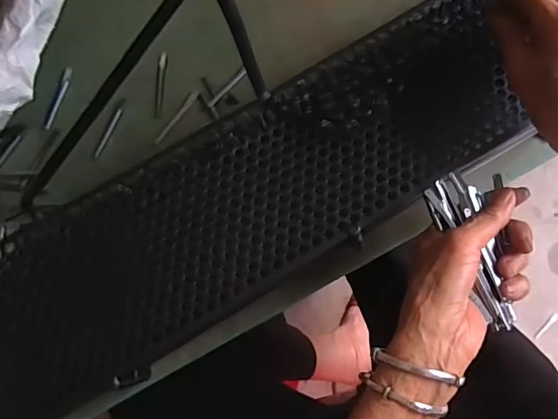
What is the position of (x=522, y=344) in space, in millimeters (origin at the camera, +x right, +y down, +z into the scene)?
(241, 134, 429)

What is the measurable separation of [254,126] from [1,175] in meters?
0.27

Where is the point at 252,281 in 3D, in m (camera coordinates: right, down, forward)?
(-0.018, 0.057, 0.376)

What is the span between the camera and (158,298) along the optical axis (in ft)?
1.29

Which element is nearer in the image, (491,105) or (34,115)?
(491,105)

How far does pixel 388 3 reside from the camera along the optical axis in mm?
475

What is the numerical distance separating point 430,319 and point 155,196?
0.798 ft

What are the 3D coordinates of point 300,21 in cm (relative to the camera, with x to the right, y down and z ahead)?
(2.6, -19.3, 48.4)

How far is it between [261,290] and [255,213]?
0.06 m

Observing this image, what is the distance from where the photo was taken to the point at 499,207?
30.5 cm

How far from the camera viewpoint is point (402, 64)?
37.3cm

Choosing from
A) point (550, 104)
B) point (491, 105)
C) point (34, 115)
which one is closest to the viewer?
point (550, 104)

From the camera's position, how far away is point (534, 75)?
301mm

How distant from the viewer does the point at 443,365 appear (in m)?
0.27

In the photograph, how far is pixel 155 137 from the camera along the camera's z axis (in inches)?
19.30

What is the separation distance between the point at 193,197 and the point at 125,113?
0.498 feet

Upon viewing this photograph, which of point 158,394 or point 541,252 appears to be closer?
point 158,394

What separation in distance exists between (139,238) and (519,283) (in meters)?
0.29

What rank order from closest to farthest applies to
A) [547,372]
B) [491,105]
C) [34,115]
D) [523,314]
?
1. [491,105]
2. [547,372]
3. [34,115]
4. [523,314]

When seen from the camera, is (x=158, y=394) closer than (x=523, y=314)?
Yes

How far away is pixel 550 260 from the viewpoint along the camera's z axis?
3.165 feet

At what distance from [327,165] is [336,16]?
0.19m

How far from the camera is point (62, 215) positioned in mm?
418
